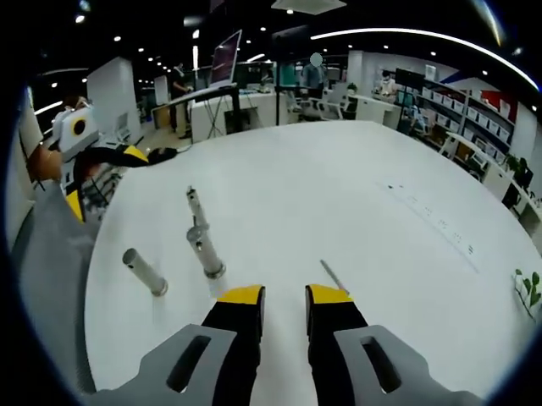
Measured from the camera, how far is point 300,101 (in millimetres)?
2795

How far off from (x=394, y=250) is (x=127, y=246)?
0.393 metres

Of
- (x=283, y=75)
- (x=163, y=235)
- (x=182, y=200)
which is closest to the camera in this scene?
(x=163, y=235)

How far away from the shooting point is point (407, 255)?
0.193 m

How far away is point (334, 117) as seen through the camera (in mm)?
2232

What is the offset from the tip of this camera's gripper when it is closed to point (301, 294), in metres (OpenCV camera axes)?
(0.017, 0.028, 0.041)

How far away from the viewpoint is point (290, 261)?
19.9cm

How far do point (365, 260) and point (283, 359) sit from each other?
0.476 ft

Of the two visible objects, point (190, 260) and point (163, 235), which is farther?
point (163, 235)

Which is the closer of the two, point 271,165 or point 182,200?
point 182,200

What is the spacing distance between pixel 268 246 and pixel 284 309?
0.083m

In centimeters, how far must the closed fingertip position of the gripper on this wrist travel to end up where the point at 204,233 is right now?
8.3

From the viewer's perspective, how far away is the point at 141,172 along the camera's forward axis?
391 mm

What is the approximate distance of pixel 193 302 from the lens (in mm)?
154

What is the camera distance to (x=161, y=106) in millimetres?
3534

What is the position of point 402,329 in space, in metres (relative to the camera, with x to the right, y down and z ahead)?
(0.128, 0.128, 0.120)

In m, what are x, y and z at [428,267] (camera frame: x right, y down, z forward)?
(0.203, 0.083, 0.173)

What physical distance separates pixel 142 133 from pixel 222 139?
5.163 metres

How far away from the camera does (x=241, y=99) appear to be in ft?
5.855

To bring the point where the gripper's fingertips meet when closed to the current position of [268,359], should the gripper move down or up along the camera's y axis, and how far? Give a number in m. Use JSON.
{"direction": "down", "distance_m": 0.072}

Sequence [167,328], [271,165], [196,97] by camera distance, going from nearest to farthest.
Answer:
[167,328] → [271,165] → [196,97]

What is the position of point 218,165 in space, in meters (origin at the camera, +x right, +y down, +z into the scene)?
(-0.140, -0.095, 0.388)

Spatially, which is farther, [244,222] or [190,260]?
[244,222]

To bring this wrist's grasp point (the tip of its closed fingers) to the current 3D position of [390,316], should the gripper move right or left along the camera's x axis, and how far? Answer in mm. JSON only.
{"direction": "right", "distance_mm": 112}

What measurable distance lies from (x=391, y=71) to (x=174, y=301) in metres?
5.391

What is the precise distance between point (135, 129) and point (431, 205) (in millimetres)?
5138

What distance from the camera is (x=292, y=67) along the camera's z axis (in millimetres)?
1445
